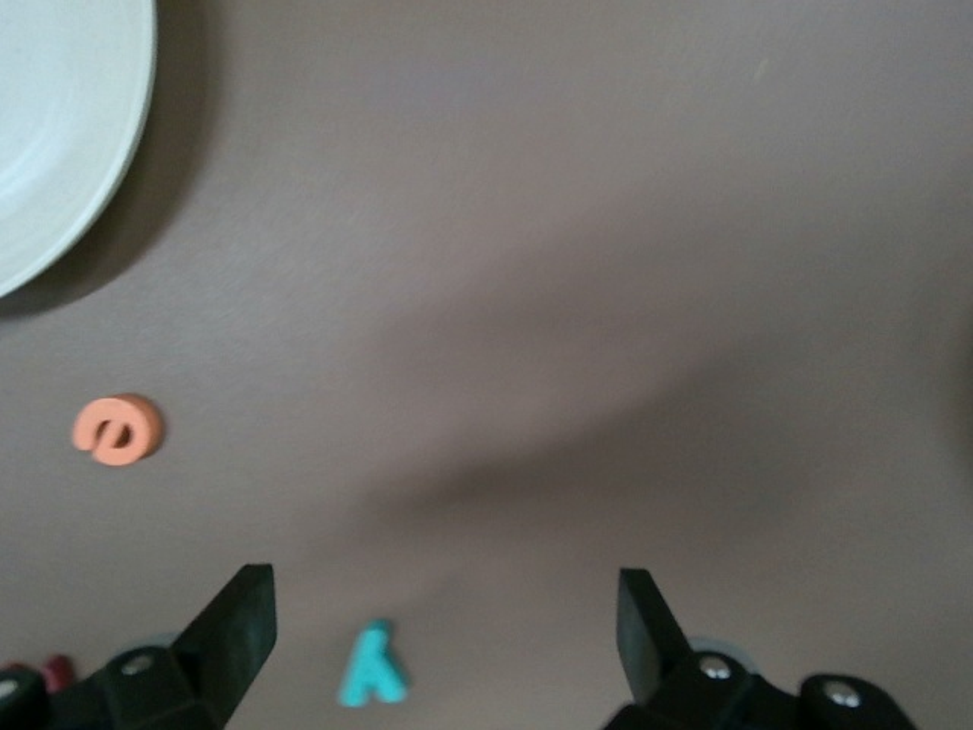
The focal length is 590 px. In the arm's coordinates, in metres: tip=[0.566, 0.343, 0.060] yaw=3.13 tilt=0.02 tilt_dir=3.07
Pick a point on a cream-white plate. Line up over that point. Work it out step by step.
Cream-white plate: at (76, 57)
Where the gripper would land: (457, 501)
Error right in the picture ≈ -0.123 m
Error up in the picture ≈ 0.159 m
Picture right, in the arm's axes = (cos(yaw), sin(yaw)) = (cos(3.13), sin(3.13)) = (-1.000, 0.012)
Picture up, in the arm's axes = (-sin(yaw), cos(yaw)) = (-0.012, -1.000)
Move = error right × picture right + error up × picture up = -0.123 × (-1.000, 0.012) + 0.159 × (-0.012, -1.000) = (0.121, -0.160) m
Target = tip + move = (0.566, 0.343) + (0.121, -0.160) = (0.687, 0.183) m
Distance to move = √(0.121² + (-0.160)²) = 0.201 m
Already lined up (within 0.02 m)? 0.201 ≥ 0.02, so no
